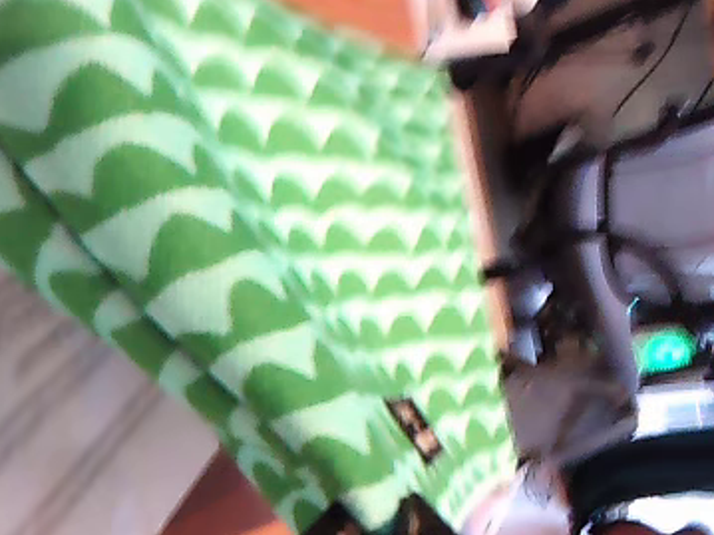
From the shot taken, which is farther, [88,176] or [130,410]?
[130,410]

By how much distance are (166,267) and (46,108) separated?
0.098 ft

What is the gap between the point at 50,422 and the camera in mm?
213

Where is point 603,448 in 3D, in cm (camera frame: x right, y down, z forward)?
(78.9, 58.0, 285.9)

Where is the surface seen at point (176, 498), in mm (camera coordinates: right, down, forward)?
(-51, 65, 249)

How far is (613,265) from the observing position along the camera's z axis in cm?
188.5

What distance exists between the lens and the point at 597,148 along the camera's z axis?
1.82 metres

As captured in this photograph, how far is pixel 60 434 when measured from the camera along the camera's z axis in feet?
0.71

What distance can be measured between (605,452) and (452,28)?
181.5 cm

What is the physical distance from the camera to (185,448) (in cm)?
25.6

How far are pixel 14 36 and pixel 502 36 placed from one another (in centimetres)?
161.7

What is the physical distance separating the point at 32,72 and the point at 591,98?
8.860ft

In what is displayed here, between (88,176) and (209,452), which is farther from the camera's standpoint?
(209,452)

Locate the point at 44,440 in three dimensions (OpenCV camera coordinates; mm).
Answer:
(-74, 41, 211)

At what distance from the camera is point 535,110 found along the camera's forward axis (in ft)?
9.03

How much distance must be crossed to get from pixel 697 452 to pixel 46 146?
2.95m

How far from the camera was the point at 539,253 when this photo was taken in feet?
6.31

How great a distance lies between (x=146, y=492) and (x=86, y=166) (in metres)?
0.12

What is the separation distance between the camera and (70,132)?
14.0cm

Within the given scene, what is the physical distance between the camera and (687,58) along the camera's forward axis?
2.56 meters
